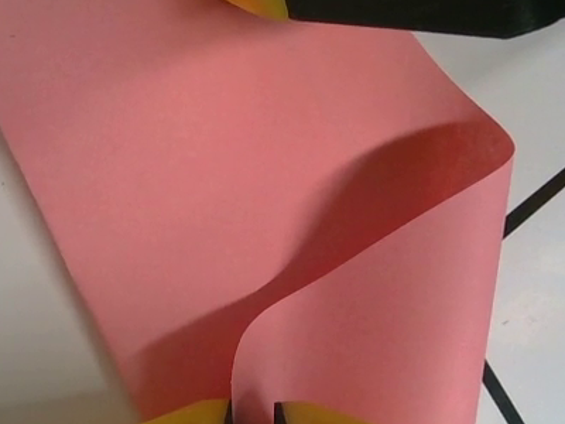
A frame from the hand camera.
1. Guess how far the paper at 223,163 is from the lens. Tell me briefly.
About 106 mm.
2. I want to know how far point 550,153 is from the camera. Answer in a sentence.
The camera is 149 mm from point 550,153.
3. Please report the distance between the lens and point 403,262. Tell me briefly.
115 mm from the camera.
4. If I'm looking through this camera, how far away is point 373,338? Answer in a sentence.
I'd say 108 mm.
